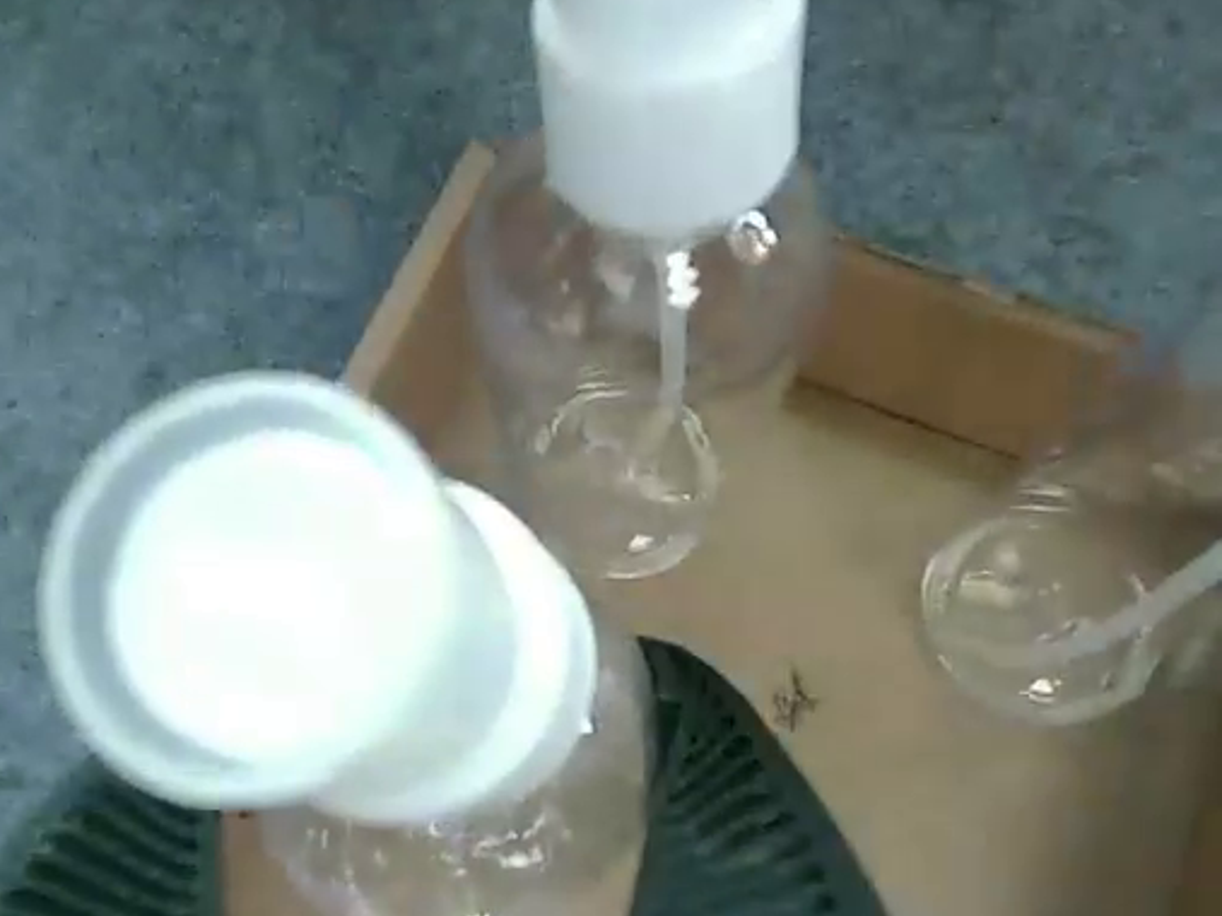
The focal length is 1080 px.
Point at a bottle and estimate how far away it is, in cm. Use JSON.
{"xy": [647, 244], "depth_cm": 10.4}
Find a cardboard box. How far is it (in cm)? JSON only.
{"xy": [1020, 849], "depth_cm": 17.3}
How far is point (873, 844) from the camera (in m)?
0.17
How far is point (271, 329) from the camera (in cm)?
21.7
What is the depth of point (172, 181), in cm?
23.1
